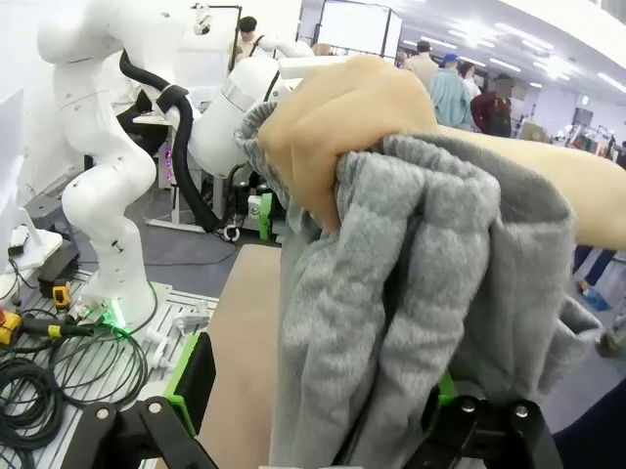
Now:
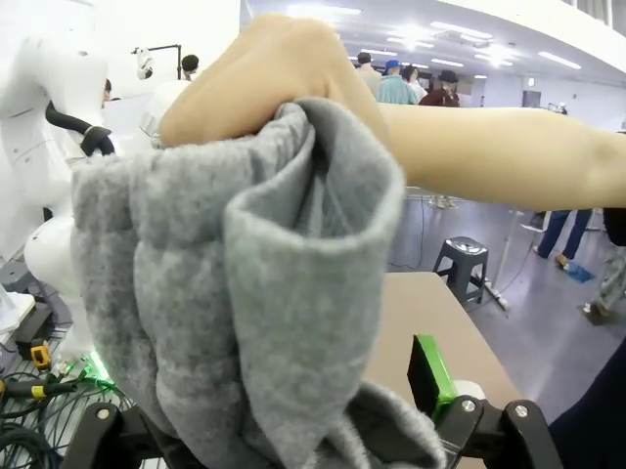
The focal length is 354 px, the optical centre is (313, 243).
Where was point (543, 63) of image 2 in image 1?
[600, 85]
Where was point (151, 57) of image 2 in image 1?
[210, 14]
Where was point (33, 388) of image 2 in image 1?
[50, 327]
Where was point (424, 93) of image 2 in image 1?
[478, 92]
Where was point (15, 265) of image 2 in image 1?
[45, 199]
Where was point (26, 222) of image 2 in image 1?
[63, 158]
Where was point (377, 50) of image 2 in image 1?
[436, 39]
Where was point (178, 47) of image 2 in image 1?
[239, 8]
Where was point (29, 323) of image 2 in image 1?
[54, 263]
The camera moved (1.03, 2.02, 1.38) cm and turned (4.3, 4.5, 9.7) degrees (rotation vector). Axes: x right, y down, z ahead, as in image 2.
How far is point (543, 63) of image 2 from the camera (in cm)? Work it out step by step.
Same point in image 1: (600, 85)
Lens distortion: too large to triangulate
Estimated depth ≈ 479.4 cm
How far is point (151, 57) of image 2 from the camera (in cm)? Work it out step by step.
Same point in image 1: (210, 14)
Lens distortion: too large to triangulate
Estimated depth ≈ 199.5 cm
